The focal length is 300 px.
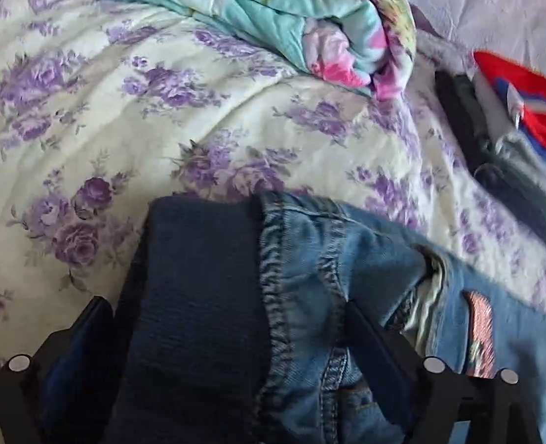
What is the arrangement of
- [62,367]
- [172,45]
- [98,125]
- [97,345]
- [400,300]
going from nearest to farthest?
[62,367] → [97,345] → [400,300] → [98,125] → [172,45]

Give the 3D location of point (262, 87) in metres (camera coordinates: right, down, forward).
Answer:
(-0.005, -0.091, 0.193)

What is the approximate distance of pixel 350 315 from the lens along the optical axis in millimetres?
104

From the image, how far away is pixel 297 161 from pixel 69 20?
0.222m

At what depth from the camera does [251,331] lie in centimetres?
9.1

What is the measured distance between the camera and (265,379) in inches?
3.36

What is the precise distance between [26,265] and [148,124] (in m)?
0.094

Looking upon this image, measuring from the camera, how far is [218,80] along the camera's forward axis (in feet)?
0.594

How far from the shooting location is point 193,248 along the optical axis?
0.333ft

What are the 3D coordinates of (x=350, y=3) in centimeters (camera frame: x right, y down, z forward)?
(6.9, -16.9, 19.0)

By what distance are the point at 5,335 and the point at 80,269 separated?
0.042m

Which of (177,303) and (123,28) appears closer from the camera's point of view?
(177,303)

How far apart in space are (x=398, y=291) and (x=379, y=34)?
0.201m

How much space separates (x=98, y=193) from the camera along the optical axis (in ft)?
0.384

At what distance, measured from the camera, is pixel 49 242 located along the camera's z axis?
99 mm

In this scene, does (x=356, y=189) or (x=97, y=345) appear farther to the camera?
(x=356, y=189)

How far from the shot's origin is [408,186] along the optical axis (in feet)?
0.615
